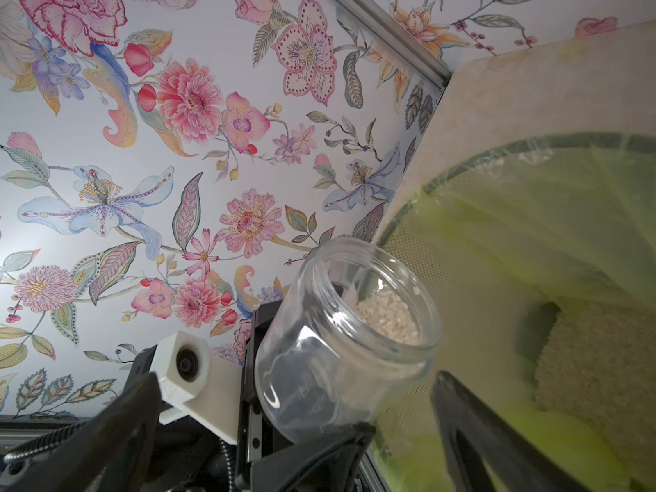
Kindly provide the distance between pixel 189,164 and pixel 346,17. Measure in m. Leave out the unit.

0.420

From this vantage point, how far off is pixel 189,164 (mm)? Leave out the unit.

518

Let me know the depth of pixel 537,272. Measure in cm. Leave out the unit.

28.0

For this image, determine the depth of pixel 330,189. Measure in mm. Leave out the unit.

670

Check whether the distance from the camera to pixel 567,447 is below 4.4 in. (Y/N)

N

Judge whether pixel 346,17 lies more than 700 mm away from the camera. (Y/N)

N

